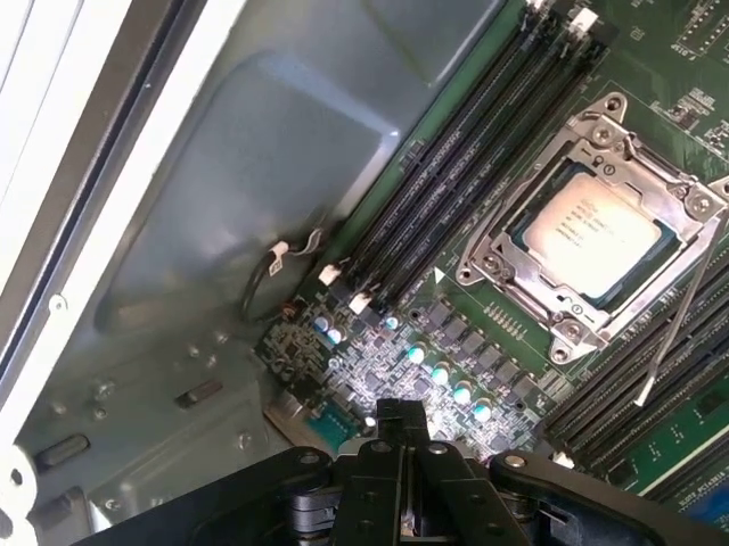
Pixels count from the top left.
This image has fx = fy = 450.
What is the distance between the camera and the green board at 485,330? Reply in plain English.
=> That's 21.4 cm.
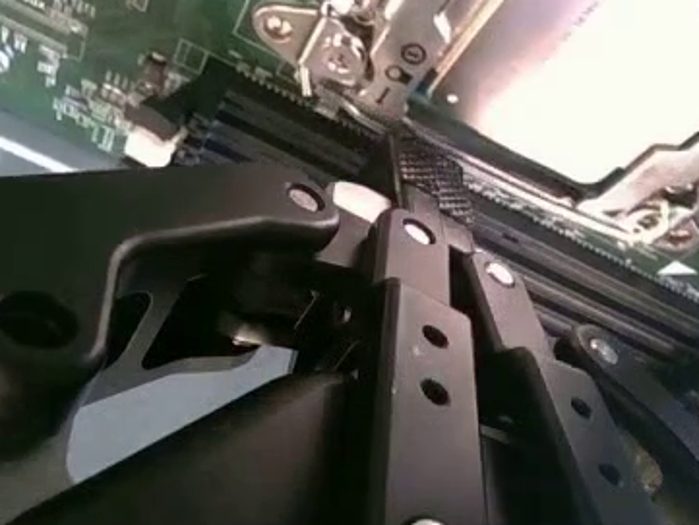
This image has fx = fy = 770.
What is the distance between the camera and the point at 576,97? Reply in plain English.
=> That's 12.7 cm.
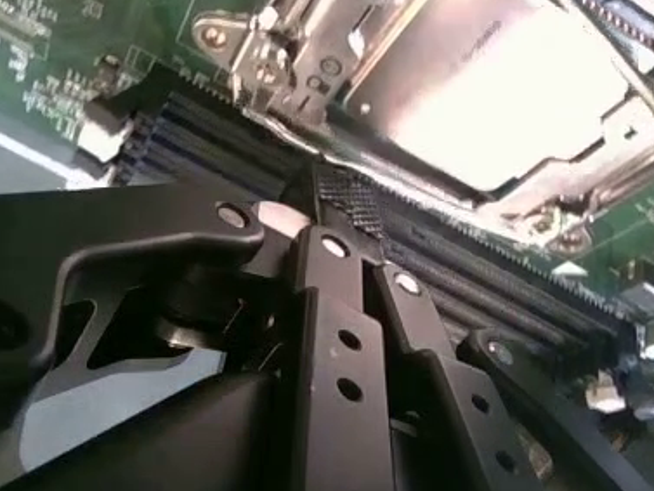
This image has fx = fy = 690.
What is the distance between the camera and the point at 597,49? Reply in plain English.
=> That's 11.3 cm.
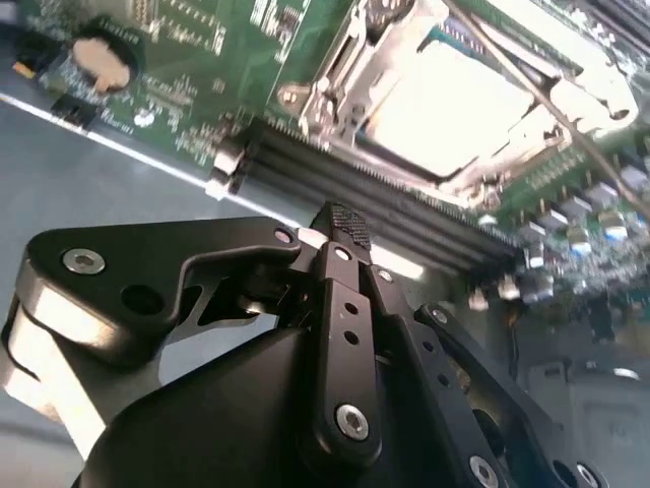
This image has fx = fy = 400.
What is the distance between the camera and the point at 465,430? Reply in plain English.
=> That's 7.1 cm.
